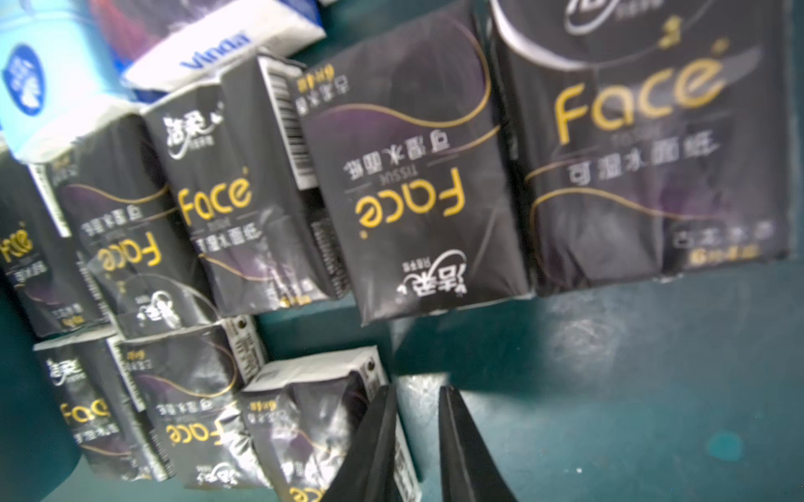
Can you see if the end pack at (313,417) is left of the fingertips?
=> Yes.
